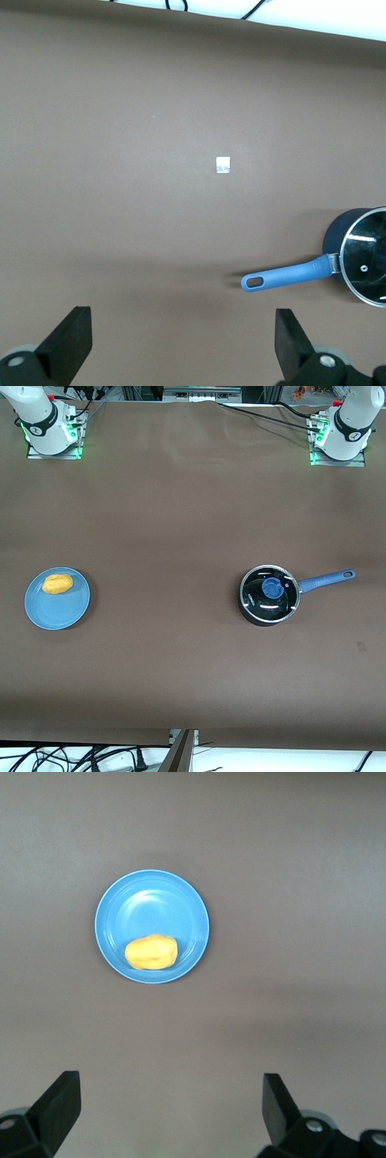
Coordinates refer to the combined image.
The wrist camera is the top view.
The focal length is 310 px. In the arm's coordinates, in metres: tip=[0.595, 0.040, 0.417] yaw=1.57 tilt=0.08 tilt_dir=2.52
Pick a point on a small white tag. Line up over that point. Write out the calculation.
Small white tag: pixel (223, 166)
Spot straight below the gripper: (188, 224)
Offset right in the image ≈ 0.068 m
Offset up in the image ≈ 0.108 m
Image right, in the arm's axes = (cos(yaw), sin(yaw)) = (cos(1.57), sin(1.57)) = (0.001, 1.000)
Image up, in the arm's axes = (-sin(yaw), cos(yaw)) = (-1.000, 0.001)
Move = offset right * image right + offset up * image up = 0.068 * (0.001, 1.000) + 0.108 * (-1.000, 0.001) = (-0.108, 0.068) m
Goal = tip + move = (0.595, 0.040) + (-0.108, 0.068) = (0.487, 0.108) m
Length of the move = sqrt((-0.108)^2 + 0.068^2) = 0.128 m
Lined up to begin with (within 0.02 m)? 0.128 >= 0.02, so no
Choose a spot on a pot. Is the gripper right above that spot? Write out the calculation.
Pot: pixel (340, 234)
Spot straight below the gripper: (188, 224)
Offset right in the image ≈ 0.263 m
Offset up in the image ≈ -0.017 m
Image right, in the arm's axes = (cos(yaw), sin(yaw)) = (cos(1.57), sin(1.57)) = (0.001, 1.000)
Image up, in the arm's axes = (-sin(yaw), cos(yaw)) = (-1.000, 0.001)
Move = offset right * image right + offset up * image up = 0.263 * (0.001, 1.000) + (-0.017) * (-1.000, 0.001) = (0.017, 0.263) m
Goal = tip + move = (0.595, 0.040) + (0.017, 0.263) = (0.612, 0.303) m
Length of the move = sqrt(0.017^2 + 0.263^2) = 0.264 m
Lined up (within 0.02 m)? 0.264 >= 0.02, so no
